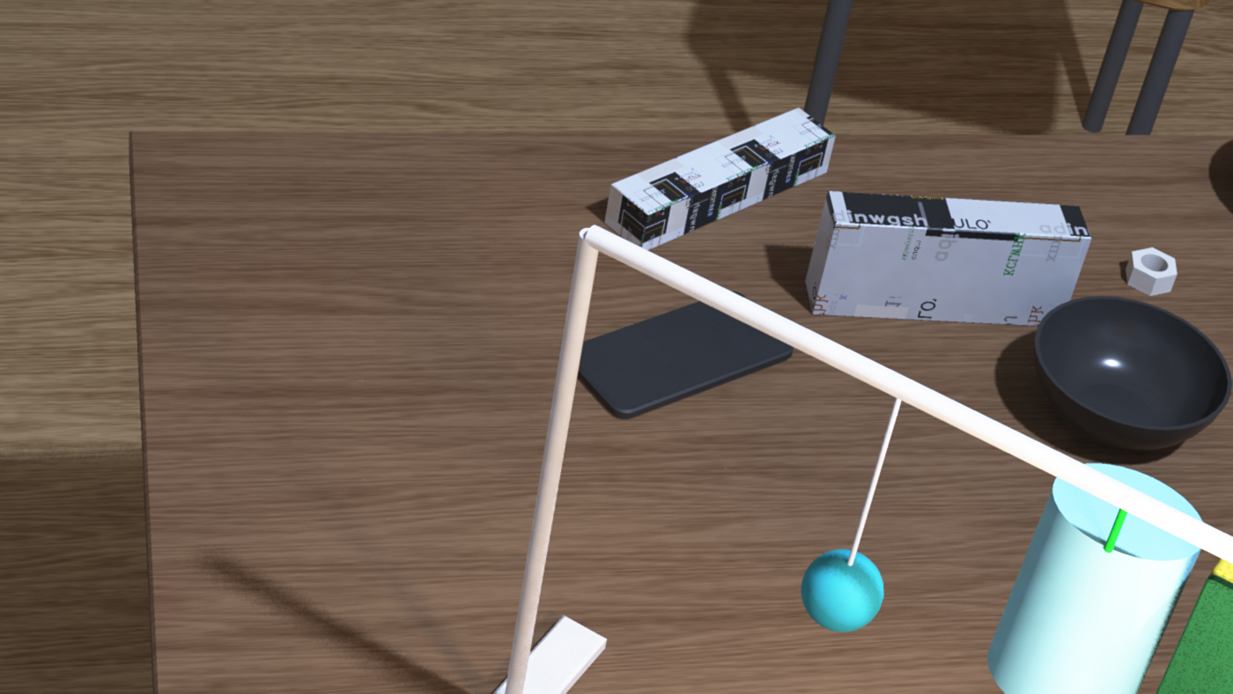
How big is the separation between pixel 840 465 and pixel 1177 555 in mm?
500

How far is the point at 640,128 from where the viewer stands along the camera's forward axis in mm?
3065

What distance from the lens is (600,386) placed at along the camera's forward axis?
1.528 meters

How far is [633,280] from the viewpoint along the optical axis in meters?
1.629

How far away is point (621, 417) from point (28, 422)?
3.840 ft

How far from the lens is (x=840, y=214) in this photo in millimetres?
1582

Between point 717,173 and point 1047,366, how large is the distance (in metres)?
0.276

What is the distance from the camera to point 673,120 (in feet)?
10.135

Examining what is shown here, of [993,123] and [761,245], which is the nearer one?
[761,245]

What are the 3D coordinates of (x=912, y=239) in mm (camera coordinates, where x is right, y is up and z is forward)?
(203, 74, 1589)

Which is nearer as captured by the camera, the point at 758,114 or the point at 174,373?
the point at 174,373

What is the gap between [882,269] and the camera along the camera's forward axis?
1.605 metres

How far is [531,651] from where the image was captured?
134.4cm

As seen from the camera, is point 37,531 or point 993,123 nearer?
point 37,531

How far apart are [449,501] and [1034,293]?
0.460 m

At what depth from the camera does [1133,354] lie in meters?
1.617

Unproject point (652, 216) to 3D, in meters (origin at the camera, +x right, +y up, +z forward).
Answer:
(0.025, 0.092, 1.634)

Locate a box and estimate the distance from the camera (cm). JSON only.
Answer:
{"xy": [719, 179], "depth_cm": 167.2}
